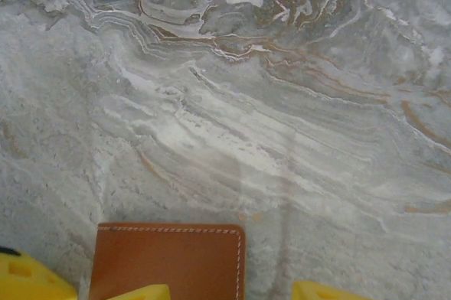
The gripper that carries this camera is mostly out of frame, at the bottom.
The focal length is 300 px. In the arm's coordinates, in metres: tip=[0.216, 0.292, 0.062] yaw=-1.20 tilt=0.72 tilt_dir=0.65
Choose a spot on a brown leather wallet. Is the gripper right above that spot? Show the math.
Brown leather wallet: pixel (198, 259)
Where the gripper would land: (255, 284)
Gap right in the image ≈ -0.021 m
Gap up in the image ≈ 0.011 m
Image right, in the arm's axes = (cos(yaw), sin(yaw)) = (cos(-1.20), sin(-1.20)) = (0.362, -0.932)
Image up, in the arm's axes = (-sin(yaw), cos(yaw)) = (0.932, 0.362)
Move = gap right × image right + gap up × image up = -0.021 × (0.362, -0.932) + 0.011 × (0.932, 0.362) = (0.003, 0.024) m
Goal = tip + move = (0.216, 0.292) + (0.003, 0.024) = (0.219, 0.316) m
Distance to move = √(0.003² + 0.024²) = 0.024 m
Lined up (within 0.02 m)? 0.024 ≥ 0.02, so no
